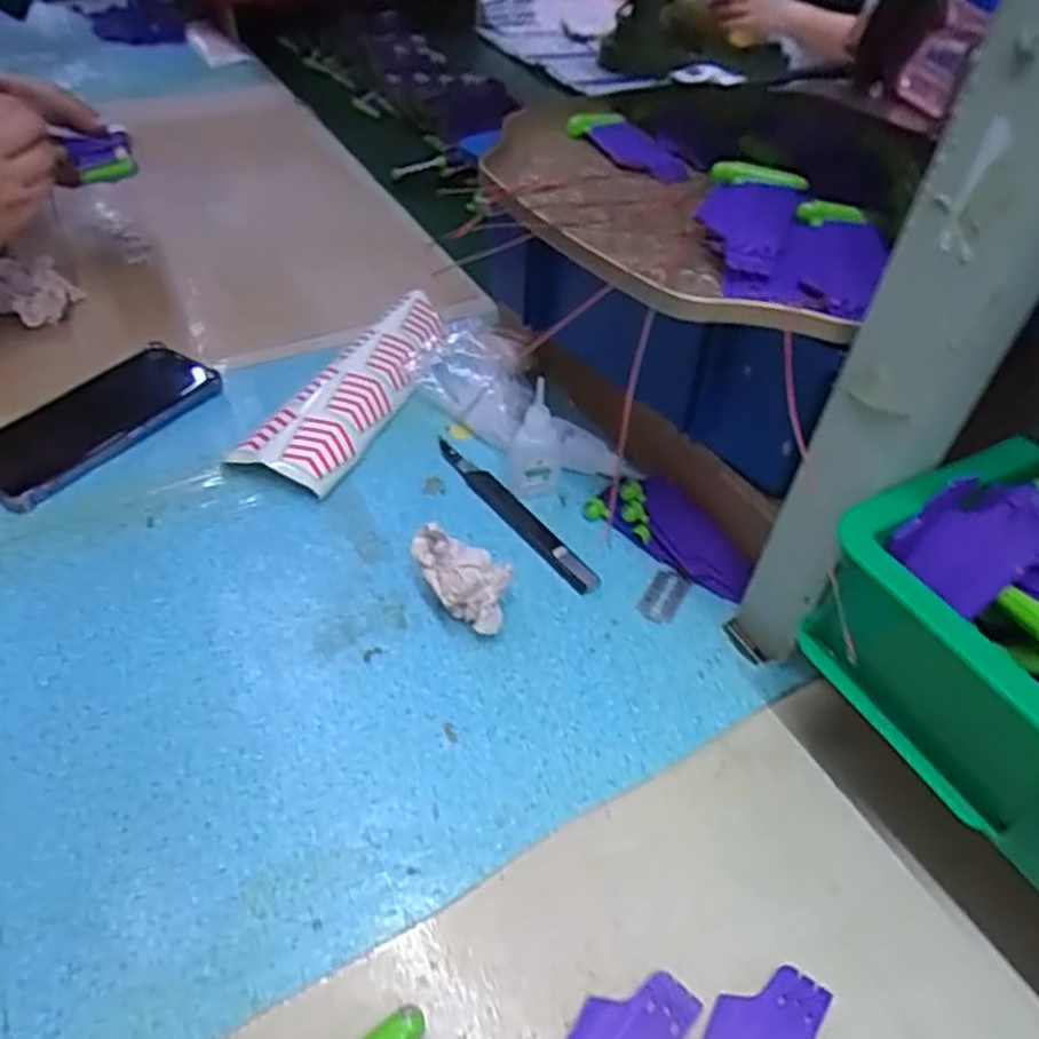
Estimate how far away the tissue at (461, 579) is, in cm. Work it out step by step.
Opposite edges: (410, 545), (501, 605)
Physical size across the view ≈ 6.2 cm
Size in pixels = √((501 - 410)² + (605 - 545)²) = 109 px
Focal length ≈ 760 px
Depth = focal length × physical size / size in pixels = 760 × 6.2 / 109 = 43.2 cm
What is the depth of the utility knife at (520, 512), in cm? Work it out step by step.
Opposite edges: (439, 441), (593, 590)
Physical size across the view ≈ 14.3 cm
Size in pixels = √((593 - 439)² + (590 - 441)²) = 214 px
Depth = focal length × physical size / size in pixels = 760 × 14.3 / 214 = 50.8 cm
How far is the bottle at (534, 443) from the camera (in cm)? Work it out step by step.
Opposite edges: (537, 378), (536, 496)
Physical size across the view ≈ 7.7 cm
Size in pixels = √((537 - 536)² + (496 - 378)²) = 118 px
Depth = focal length × physical size / size in pixels = 760 × 7.7 / 118 = 49.6 cm
